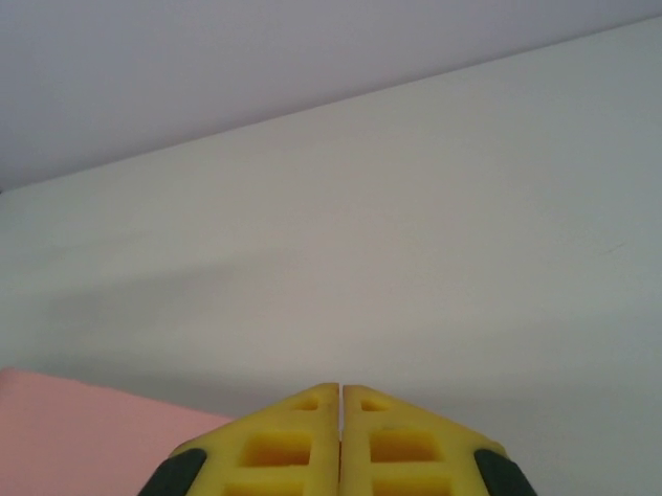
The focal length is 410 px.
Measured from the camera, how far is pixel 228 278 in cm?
32.7

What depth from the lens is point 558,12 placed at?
19.62 inches

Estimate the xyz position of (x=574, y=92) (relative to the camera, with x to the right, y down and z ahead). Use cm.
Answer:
(23.1, -14.8, 38.2)

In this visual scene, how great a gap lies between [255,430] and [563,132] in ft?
1.19

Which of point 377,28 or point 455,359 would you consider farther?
point 377,28

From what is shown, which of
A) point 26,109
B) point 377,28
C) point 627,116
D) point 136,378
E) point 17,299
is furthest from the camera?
point 26,109

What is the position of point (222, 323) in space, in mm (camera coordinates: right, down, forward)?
(-76, 53, 289)

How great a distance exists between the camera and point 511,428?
0.587ft

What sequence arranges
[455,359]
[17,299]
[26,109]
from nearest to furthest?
[455,359] → [17,299] → [26,109]

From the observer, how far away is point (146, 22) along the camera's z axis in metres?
0.55

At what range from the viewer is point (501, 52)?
536mm

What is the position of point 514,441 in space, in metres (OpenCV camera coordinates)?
(0.079, 0.084, 0.175)

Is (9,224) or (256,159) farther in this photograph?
(9,224)

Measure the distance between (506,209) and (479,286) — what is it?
75 millimetres

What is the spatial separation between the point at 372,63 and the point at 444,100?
6.26 inches

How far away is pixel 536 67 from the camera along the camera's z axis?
44.7 cm

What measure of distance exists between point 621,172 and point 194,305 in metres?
0.32

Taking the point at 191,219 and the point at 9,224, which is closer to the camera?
the point at 191,219

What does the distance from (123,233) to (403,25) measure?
0.43 metres

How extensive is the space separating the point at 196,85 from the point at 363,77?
249 millimetres

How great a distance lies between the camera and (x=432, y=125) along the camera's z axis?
16.54 inches

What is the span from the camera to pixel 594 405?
6.91 inches

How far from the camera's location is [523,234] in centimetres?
26.5
